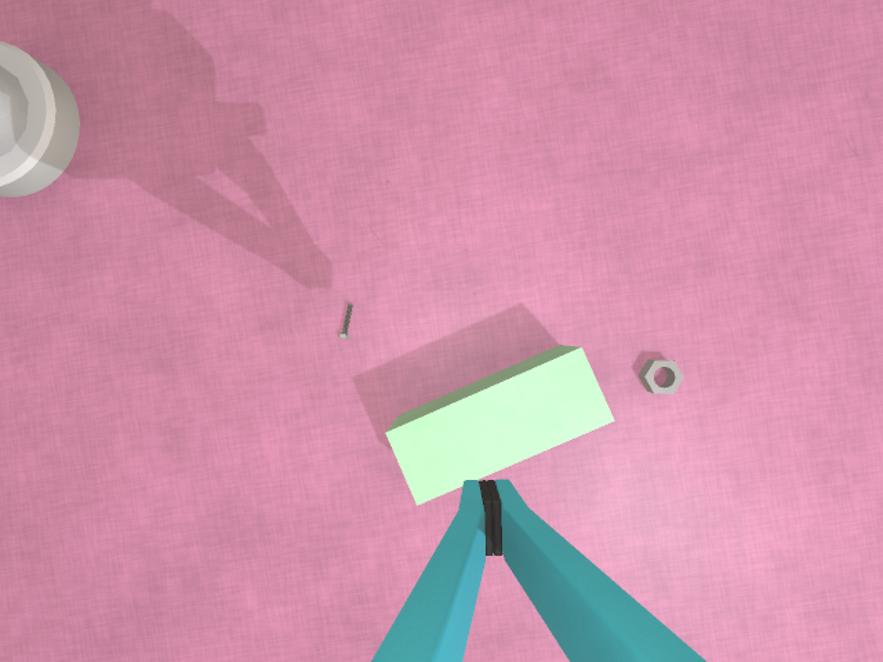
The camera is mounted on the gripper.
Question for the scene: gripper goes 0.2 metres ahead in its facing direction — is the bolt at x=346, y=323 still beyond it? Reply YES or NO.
NO
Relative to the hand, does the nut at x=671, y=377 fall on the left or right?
right
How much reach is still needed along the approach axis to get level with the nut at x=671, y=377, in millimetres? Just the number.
142
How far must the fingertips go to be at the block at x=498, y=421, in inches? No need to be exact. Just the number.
4
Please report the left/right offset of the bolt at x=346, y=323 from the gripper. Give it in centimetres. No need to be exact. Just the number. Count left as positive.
7
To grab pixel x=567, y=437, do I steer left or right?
right
